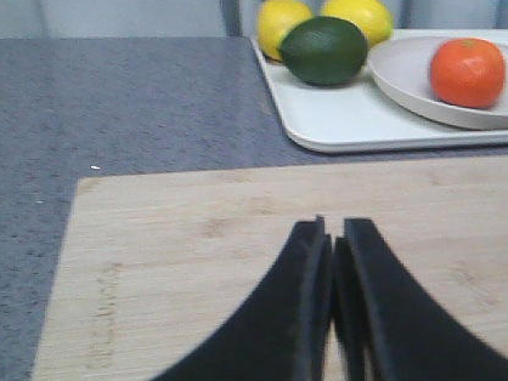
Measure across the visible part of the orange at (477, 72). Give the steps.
Physical size ~ 6.6 cm
Endpoints: (429, 72), (504, 72)
Size in the image = 504 - 429 = 75 px
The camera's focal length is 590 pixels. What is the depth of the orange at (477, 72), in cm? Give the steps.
Depth = focal length * physical size / size in the image = 590 * 6.6 / 75 = 51.9 cm
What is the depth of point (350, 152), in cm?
47.4
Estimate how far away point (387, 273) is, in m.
0.097
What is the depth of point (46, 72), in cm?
56.6
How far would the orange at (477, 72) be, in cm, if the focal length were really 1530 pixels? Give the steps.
Depth = focal length * physical size / size in the image = 1530 * 6.6 / 75 = 134.6 cm
